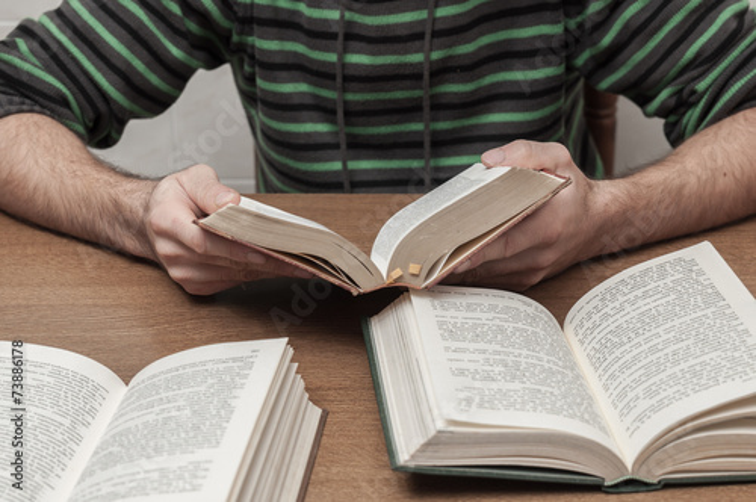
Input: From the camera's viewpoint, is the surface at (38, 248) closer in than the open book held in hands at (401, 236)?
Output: No.
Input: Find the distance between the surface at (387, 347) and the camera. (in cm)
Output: 94.9
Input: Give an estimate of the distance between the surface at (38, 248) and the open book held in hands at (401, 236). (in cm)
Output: 33.5
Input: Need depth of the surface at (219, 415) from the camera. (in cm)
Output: 85.2
